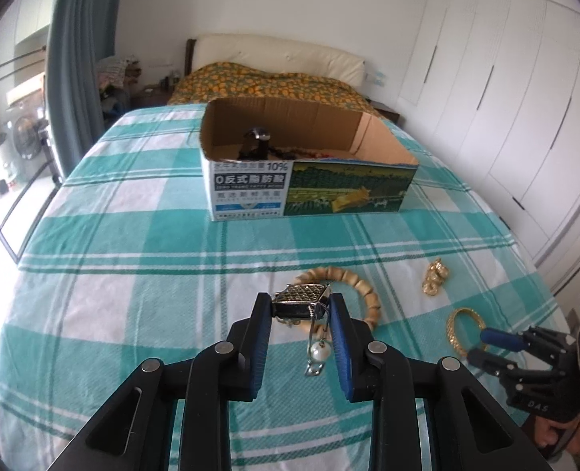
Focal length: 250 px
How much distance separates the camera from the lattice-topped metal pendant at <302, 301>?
approx. 11.6cm
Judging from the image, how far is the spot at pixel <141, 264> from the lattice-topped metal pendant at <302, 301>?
approx. 19.1cm
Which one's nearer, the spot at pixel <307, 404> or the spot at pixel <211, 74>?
the spot at pixel <307, 404>
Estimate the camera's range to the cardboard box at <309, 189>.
approx. 28.2cm
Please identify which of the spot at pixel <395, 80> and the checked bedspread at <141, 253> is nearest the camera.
the checked bedspread at <141, 253>
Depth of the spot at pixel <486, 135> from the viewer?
approx. 146.4cm
